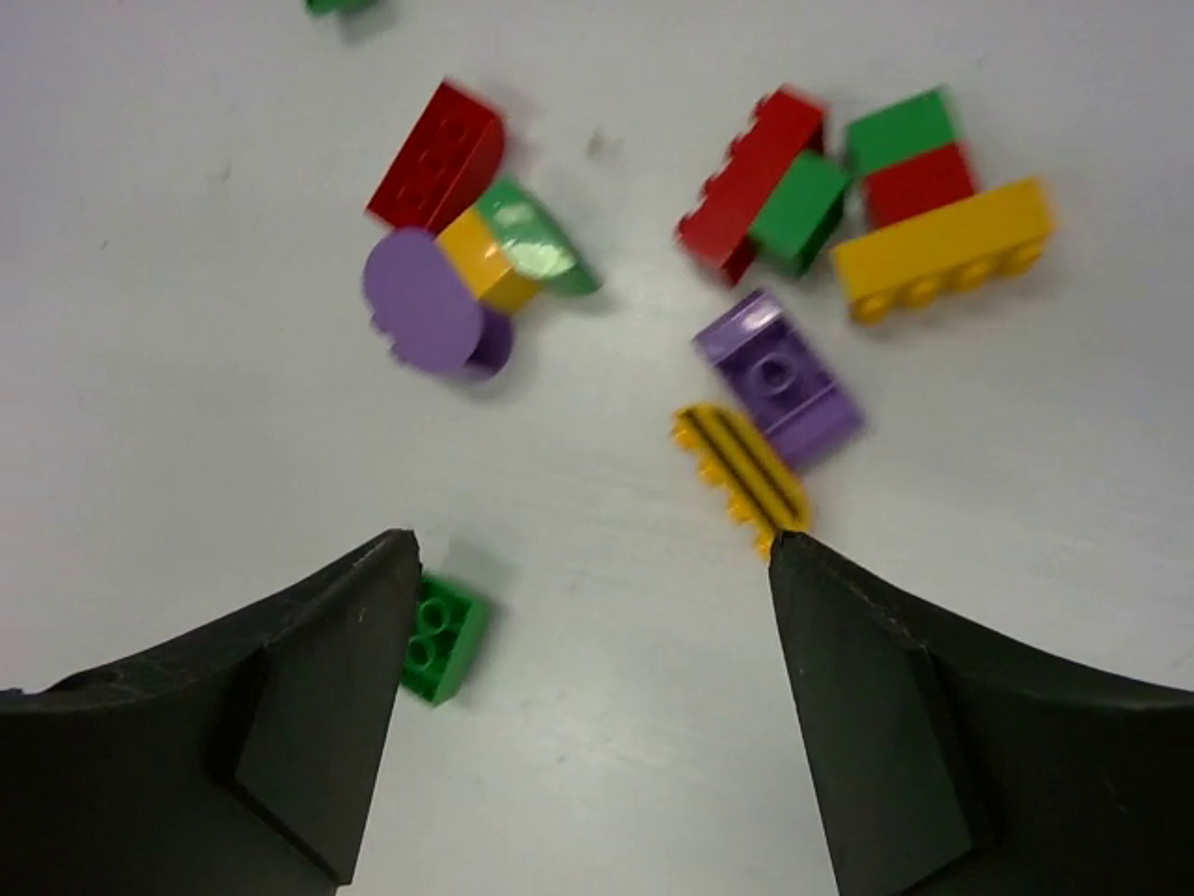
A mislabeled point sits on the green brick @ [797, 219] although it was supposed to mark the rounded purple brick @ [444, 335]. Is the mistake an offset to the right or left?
right
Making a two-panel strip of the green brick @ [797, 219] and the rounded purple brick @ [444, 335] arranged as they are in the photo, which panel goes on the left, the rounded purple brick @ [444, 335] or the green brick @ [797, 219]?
the rounded purple brick
